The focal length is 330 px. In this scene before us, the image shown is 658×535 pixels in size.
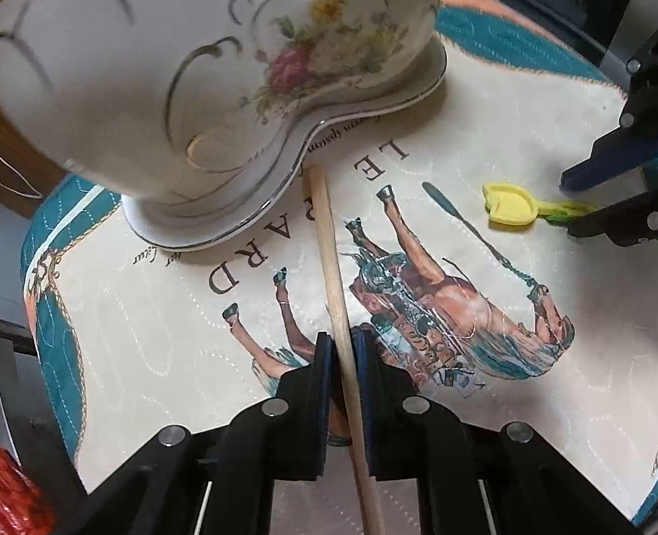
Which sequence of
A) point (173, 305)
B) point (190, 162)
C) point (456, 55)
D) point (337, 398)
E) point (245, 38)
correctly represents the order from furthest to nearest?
point (456, 55), point (173, 305), point (337, 398), point (190, 162), point (245, 38)

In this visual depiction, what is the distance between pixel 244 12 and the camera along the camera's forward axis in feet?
0.22

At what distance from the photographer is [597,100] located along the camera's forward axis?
142 mm

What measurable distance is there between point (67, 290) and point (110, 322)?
0.150 ft

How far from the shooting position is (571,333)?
4.42 inches

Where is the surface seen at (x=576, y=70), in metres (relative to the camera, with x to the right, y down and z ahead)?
(0.171, -0.137, 0.152)

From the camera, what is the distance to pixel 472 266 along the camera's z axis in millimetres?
129

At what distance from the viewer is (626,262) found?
0.11 metres

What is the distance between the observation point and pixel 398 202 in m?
0.14

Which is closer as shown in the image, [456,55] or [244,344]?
[244,344]

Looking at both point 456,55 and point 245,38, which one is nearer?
point 245,38

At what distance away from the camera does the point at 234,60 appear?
74mm

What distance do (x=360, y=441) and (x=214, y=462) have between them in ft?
0.22

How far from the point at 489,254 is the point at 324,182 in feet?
0.27

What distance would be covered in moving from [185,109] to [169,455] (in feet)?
0.28

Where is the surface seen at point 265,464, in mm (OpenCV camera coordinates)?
(-14, 43, 63)

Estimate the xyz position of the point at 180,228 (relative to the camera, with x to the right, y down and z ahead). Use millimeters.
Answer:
(-63, -16, 131)

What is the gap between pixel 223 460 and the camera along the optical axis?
0.202ft

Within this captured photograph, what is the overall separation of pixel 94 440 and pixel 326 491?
0.13m

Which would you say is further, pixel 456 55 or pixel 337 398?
pixel 456 55

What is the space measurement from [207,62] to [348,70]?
0.209ft

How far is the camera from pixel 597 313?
11.2 cm

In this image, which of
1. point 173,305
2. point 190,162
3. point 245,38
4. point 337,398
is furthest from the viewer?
point 173,305
